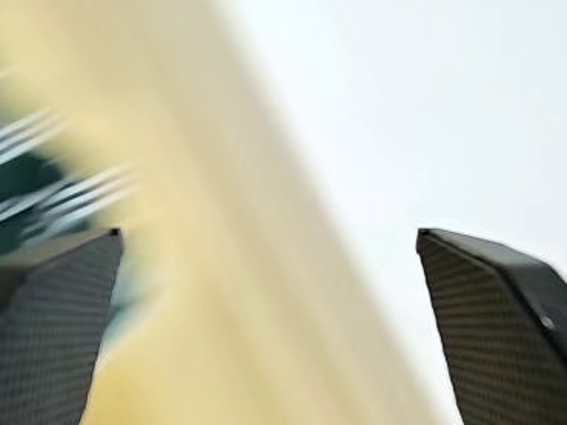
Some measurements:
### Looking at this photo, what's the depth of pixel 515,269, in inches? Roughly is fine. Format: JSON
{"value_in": 3}

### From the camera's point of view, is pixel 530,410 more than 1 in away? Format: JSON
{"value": true}

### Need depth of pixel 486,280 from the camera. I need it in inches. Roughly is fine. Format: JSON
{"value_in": 3}

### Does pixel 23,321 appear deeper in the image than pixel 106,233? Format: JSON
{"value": false}

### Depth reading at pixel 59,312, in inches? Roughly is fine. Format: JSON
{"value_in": 3}

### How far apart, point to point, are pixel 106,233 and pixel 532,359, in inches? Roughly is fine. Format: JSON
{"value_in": 3}

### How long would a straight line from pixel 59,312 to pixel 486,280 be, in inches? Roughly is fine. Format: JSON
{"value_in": 3}

